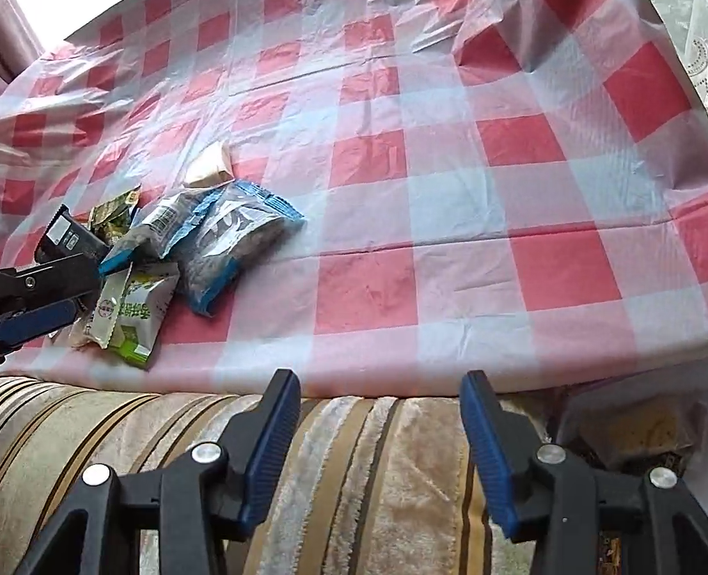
The point at x=623, y=23 lies at roughly 184 millimeters from the camera.
The estimated depth of the point at x=352, y=134 from the camera is 297 millimeters.
The distance from the point at x=294, y=98 to the point at x=425, y=471 is 347 millimeters.
The distance between the lens and the point at x=294, y=98 is 354 millimeters.
